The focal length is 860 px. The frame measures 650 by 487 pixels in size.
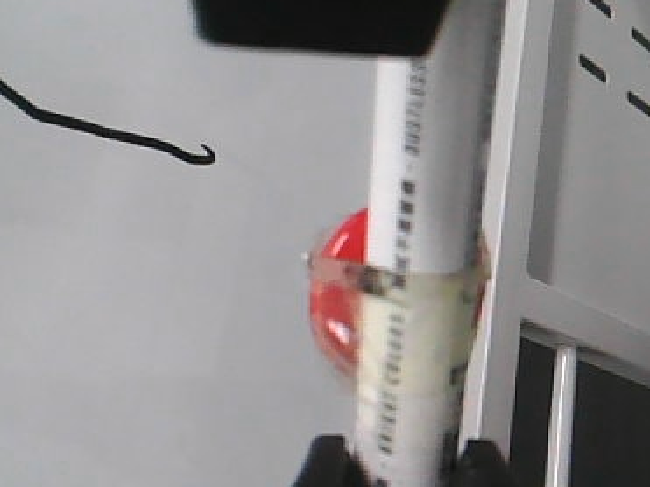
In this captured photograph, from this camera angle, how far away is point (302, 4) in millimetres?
72

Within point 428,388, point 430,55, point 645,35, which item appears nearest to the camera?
point 430,55

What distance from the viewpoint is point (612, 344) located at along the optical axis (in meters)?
0.378

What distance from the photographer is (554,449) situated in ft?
1.150

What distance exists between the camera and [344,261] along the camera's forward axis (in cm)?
10.7

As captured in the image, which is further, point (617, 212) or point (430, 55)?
point (617, 212)

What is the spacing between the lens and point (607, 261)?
0.399 metres

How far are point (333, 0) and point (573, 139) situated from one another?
351mm

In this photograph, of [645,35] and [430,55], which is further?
[645,35]

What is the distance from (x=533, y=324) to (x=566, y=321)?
0.063ft

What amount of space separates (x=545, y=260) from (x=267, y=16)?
1.033ft

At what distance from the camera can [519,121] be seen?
365 millimetres

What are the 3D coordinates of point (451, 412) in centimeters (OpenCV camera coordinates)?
(1.6, 2.1, 10.6)

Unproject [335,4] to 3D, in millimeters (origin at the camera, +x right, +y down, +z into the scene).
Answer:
(1, -20, 72)

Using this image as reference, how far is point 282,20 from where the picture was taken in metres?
0.073

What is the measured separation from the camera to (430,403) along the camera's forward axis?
104 millimetres

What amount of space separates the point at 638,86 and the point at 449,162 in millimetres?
394

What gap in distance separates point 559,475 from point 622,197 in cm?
14.8

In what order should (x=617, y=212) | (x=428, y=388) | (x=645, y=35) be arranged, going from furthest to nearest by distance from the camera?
1. (x=645, y=35)
2. (x=617, y=212)
3. (x=428, y=388)

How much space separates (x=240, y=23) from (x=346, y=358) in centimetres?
5.2

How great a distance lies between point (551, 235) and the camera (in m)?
0.376

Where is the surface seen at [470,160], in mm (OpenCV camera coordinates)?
(16, -9, 93)
